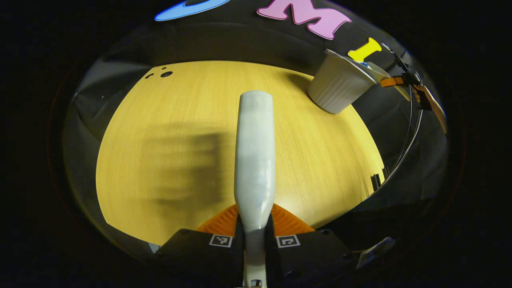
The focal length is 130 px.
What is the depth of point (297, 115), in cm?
37.5
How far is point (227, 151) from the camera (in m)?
0.263
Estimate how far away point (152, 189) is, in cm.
17.9
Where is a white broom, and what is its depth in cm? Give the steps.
Pixel: (255, 152)
Opposite edges: (234, 189), (275, 189)
Apparent size = 275 − 234 = 41 px
Physical size ≈ 3.5 cm
Distance = focal length × physical size ÷ apparent size = 130 × 3.5 ÷ 41 = 11.1 cm
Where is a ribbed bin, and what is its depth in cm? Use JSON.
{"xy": [338, 86], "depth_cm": 32.1}
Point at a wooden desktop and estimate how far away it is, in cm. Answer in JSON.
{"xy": [168, 120], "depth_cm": 26.0}
